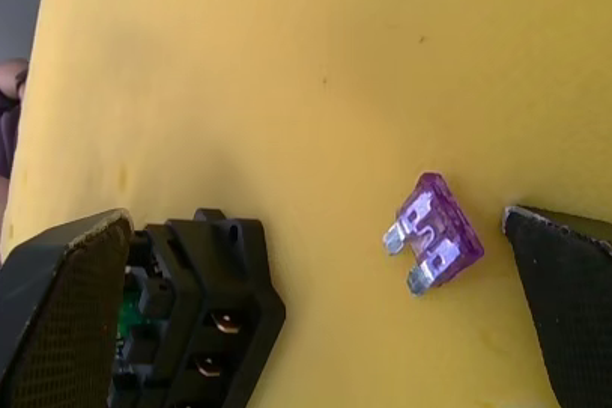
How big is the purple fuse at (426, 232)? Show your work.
Actual size ≈ 1.7 cm
Edge pixels: (406, 199), (453, 278)
Size in pixels = √((453 - 406)² + (278 - 199)²) = 92 px
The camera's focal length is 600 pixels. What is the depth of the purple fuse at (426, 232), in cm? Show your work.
Depth = focal length · actual size / size in pixels = 600 · 1.7 / 92 = 11.1 cm
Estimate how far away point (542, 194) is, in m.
0.096
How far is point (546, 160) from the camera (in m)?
0.096
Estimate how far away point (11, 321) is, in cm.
6.3
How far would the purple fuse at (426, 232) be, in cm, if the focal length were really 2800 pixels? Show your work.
Depth = focal length · actual size / size in pixels = 2800 · 1.7 / 92 = 51.7 cm
